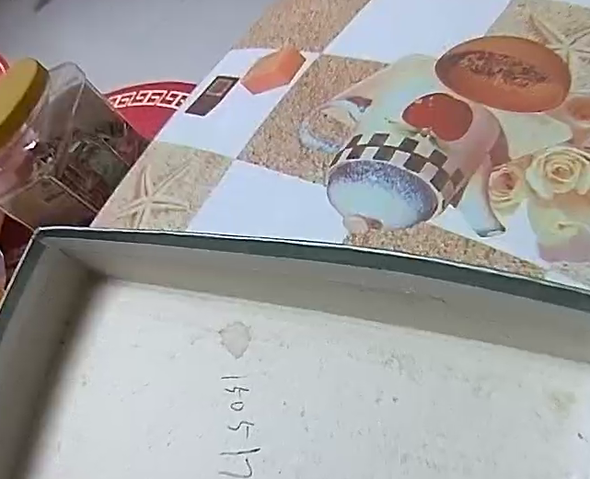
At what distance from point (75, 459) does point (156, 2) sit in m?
1.813

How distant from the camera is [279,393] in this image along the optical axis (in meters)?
0.164

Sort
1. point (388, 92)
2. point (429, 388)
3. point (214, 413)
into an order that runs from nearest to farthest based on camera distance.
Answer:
1. point (429, 388)
2. point (214, 413)
3. point (388, 92)

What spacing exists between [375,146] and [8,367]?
160mm

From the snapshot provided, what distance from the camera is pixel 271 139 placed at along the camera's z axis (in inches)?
9.09

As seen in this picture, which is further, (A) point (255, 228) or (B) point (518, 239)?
(A) point (255, 228)

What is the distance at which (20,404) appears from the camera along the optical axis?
0.201 m

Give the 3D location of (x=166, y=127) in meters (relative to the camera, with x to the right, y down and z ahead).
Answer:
(-0.064, -0.057, 0.271)

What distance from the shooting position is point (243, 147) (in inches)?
9.26

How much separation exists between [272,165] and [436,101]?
0.219 ft

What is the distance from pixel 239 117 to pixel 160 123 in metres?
0.407

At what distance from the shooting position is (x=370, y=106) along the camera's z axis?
0.715 ft

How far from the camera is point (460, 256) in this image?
16.9 centimetres

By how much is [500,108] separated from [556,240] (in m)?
0.060

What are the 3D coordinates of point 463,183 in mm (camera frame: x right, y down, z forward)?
(55, -20, 182)

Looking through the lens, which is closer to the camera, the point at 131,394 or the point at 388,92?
the point at 131,394

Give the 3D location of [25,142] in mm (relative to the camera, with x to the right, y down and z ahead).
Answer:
(-225, -93, 433)

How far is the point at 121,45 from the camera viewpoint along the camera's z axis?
166.0 cm

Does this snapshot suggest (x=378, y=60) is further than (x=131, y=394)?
Yes

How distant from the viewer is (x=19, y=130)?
427 millimetres

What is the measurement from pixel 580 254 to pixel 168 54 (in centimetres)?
149.2

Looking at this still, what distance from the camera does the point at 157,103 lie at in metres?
0.655

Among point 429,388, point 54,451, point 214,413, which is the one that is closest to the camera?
point 429,388
